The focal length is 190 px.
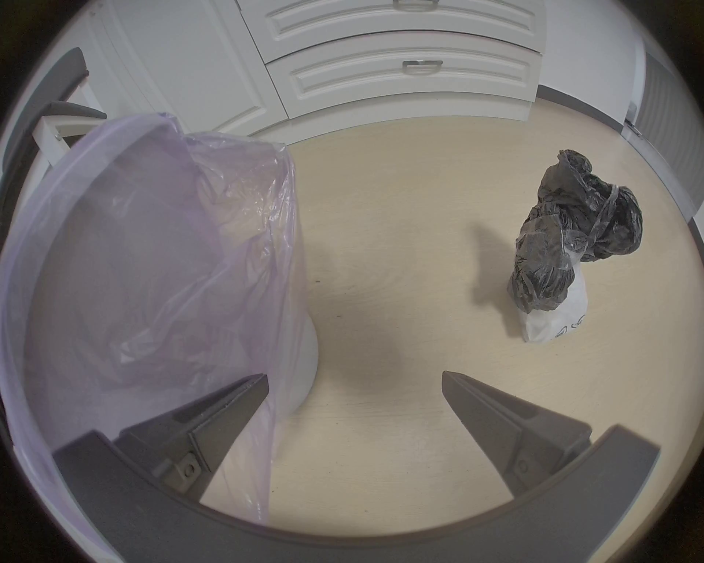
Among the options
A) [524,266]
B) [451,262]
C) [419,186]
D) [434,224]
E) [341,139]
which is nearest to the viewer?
[524,266]

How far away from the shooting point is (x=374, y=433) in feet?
0.551

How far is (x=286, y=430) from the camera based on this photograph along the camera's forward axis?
187 mm

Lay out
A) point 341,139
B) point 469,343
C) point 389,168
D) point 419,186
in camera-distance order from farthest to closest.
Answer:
1. point 341,139
2. point 389,168
3. point 419,186
4. point 469,343

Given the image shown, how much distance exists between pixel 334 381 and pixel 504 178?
45.6cm

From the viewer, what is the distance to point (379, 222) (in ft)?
0.951

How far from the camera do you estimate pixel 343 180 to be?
0.362 meters

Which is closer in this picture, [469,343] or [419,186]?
[469,343]

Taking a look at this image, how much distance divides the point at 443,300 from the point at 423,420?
0.451 feet

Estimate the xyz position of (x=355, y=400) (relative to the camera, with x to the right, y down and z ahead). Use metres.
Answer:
(0.004, 0.130, 0.190)

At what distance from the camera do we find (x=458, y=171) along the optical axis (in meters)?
0.308

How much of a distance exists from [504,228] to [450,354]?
209 mm

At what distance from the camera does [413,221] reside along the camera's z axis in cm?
27.6

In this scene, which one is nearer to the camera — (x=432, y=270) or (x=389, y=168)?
(x=432, y=270)

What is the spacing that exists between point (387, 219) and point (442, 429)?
0.944 feet

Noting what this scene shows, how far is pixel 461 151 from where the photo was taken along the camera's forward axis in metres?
0.336

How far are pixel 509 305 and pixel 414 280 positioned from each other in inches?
4.96

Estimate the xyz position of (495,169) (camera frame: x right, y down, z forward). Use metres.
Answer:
(0.293, -0.229, 0.293)

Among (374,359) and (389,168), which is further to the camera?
(389,168)

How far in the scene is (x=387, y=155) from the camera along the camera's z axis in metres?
0.374

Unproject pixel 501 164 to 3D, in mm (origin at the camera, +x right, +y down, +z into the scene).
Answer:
(318, -251, 298)

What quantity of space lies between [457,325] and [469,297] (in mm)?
40

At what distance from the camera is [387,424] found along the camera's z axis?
0.170m
